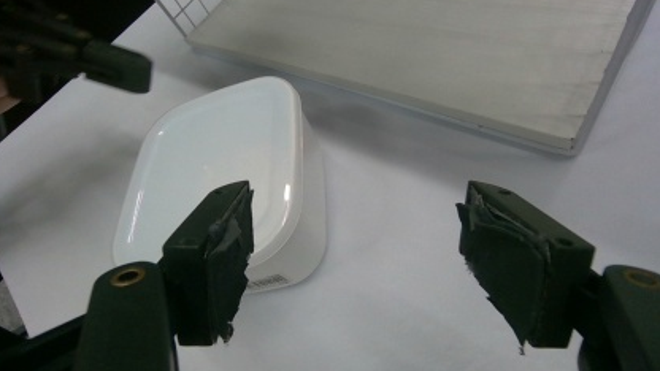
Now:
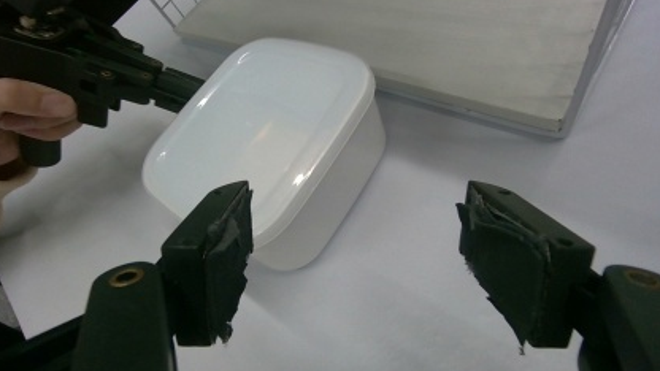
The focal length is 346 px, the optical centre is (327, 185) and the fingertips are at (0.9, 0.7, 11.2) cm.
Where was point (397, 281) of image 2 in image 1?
[396, 290]
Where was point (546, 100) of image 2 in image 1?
[558, 119]
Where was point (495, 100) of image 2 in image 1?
[507, 117]
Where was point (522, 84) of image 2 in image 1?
[534, 102]
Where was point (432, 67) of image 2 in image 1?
[442, 83]
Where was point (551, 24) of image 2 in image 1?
[562, 44]
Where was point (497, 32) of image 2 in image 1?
[508, 51]
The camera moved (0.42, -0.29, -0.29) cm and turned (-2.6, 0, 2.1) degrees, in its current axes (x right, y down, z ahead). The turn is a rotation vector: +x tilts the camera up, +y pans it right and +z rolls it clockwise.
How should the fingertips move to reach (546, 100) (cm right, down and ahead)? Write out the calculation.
In image 1: (558, 119)
Lens distortion: small
Corrected for the turn = (558, 119) rotated by (2.6, 0, -2.1) degrees = (557, 94)
Disparity in x = 557 − 546 = 11 px
Pixels from centre = 557 − 327 = 230 px
Depth = (focal length × move right − pixels from centre × move ahead) / disparity = (346 × 0.42 − 230 × (-0.29)) / 11 = (145.32 − (-66.7)) / 11 = 212.02 / 11 = 19.3 cm
Right of the camera = (x − centre x) × depth / focal length = (546 − 327) × 19.3 / 346 = 12.2 cm
Down from the camera = (y − centre y) × depth / focal length = (100 − 185) × 19.3 / 346 = -4.7 cm
Offset = (right, down, depth) − fingertips = (12.2, -4.7, 19.3) − (0.9, 0.7, 11.2) = (11.3, -5.4, 8.1) cm
Between the fingers? no
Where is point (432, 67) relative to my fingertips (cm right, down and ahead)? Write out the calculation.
In image 1: (442, 83)
Lens distortion: small
Corrected for the turn = (442, 83) rotated by (2.6, 0, -2.1) degrees = (440, 61)
Disparity in x = 440 − 432 = 8 px, too small to triangulate
Depth by eye ≈ 22.8 cm
Right of the camera = (x − centre x) × depth / focal length = (432 − 327) × 22.8 / 346 = 6.9 cm
Down from the camera = (y − centre y) × depth / focal length = (67 − 185) × 22.8 / 346 = -7.8 cm
Offset = (right, down, depth) − fingertips = (6.9, -7.8, 22.8) − (0.9, 0.7, 11.2) = (6.0, -8.5, 11.6) cm
Between the fingers? no
